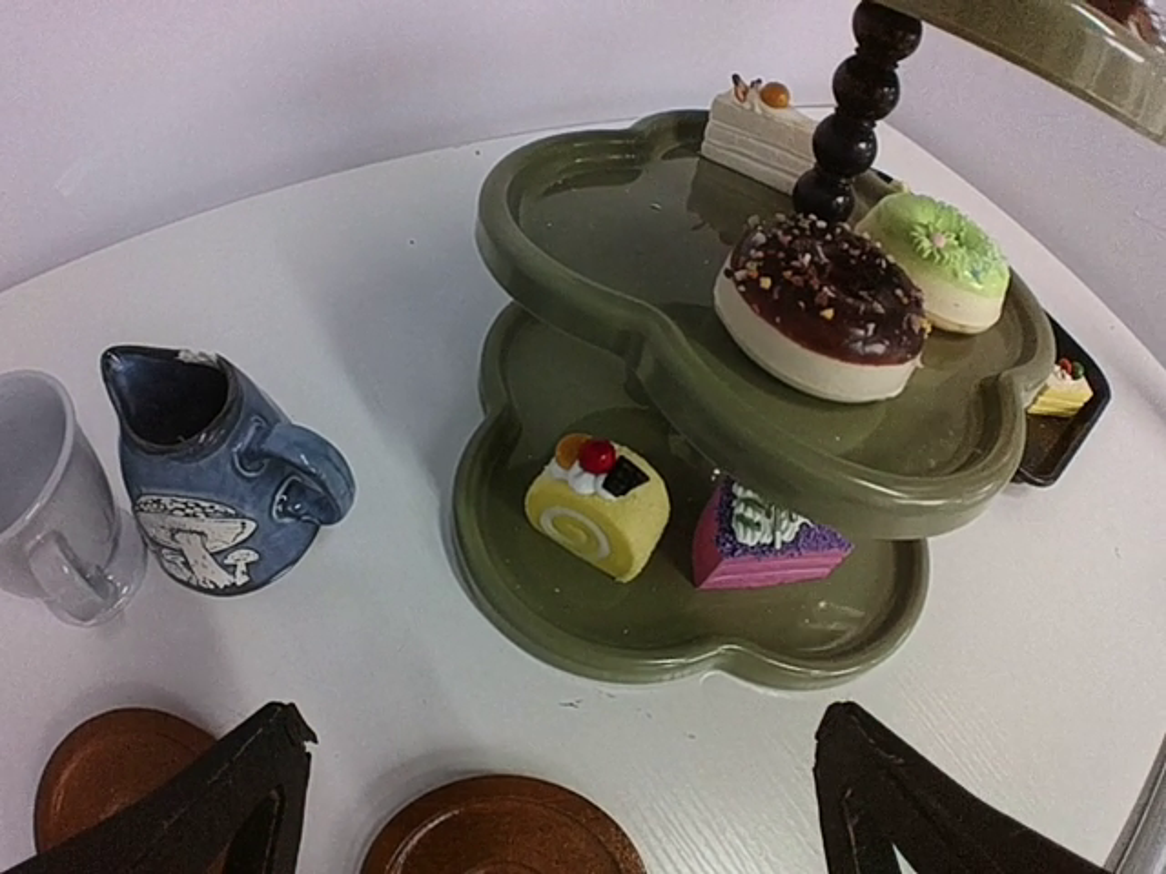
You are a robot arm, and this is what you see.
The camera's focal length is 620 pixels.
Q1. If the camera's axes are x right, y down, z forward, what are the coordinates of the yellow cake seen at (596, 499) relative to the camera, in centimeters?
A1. [1.2, 2.9, 24.5]

